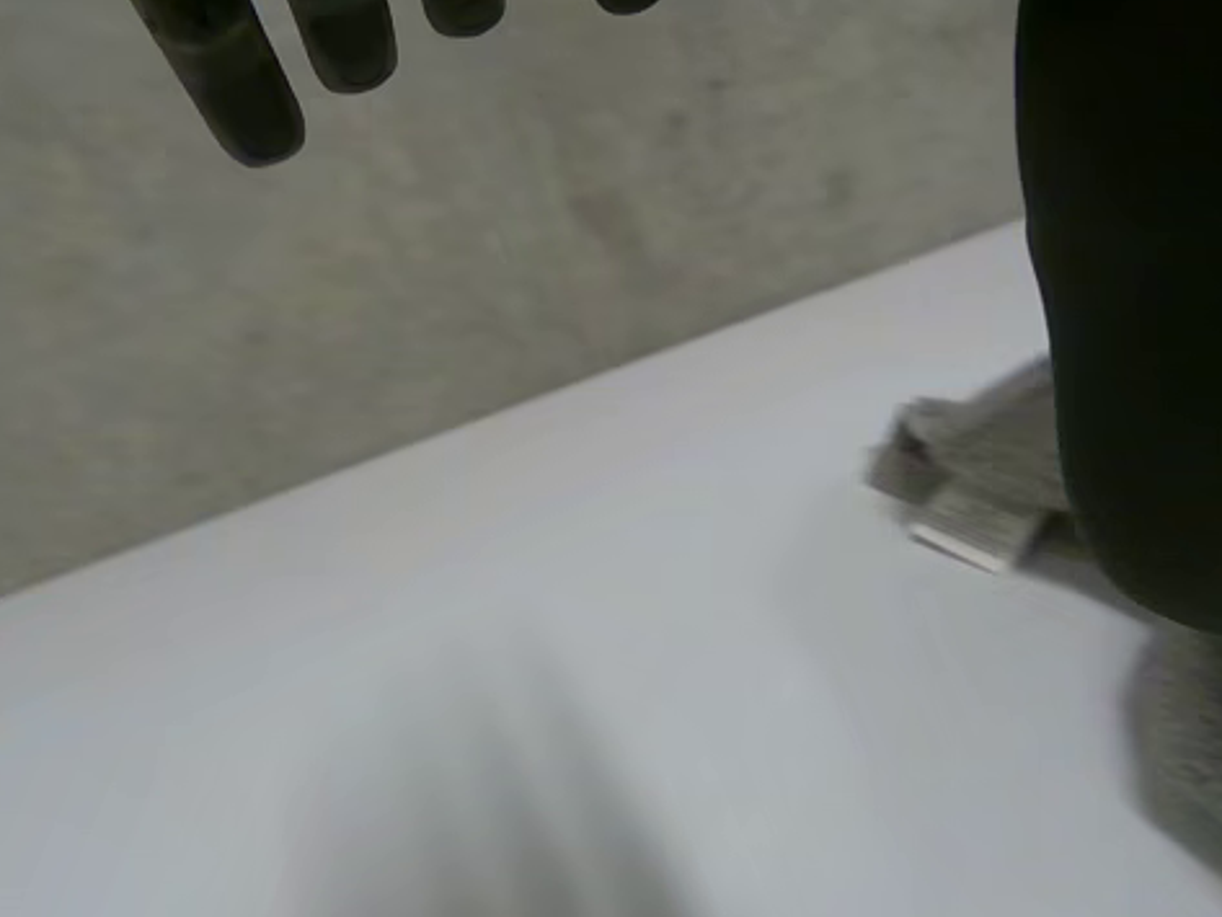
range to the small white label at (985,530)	41.1 cm
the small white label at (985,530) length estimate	4.8 cm
